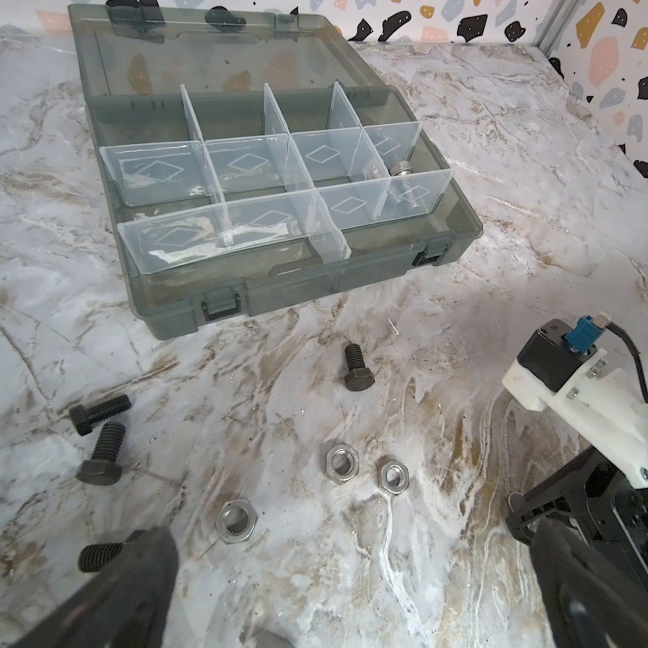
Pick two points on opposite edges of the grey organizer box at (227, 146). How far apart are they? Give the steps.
True size ~ 30.2 cm
Opposite edges: (102, 175), (406, 106)
Size in pixels = sqrt((406 - 102)**2 + (175 - 106)**2) = 312 px
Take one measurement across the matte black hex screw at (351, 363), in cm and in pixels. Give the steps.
True size ~ 3.5 cm
Opposite edges: (345, 349), (364, 389)
Size in pixels = sqrt((364 - 345)**2 + (389 - 349)**2) = 44 px
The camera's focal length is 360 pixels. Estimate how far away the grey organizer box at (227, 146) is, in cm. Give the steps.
Depth = focal length * true size / size in pixels = 360 * 30.2 / 312 = 34.8 cm
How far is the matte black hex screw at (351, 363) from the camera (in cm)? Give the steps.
Depth = focal length * true size / size in pixels = 360 * 3.5 / 44 = 28.6 cm
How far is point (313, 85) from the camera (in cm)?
44.4
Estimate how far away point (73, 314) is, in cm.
26.8
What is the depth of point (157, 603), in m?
0.09
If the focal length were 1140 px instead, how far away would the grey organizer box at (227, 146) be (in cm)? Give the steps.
Depth = focal length * true size / size in pixels = 1140 * 30.2 / 312 = 110.3 cm
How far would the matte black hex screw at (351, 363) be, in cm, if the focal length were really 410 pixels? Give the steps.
Depth = focal length * true size / size in pixels = 410 * 3.5 / 44 = 32.6 cm
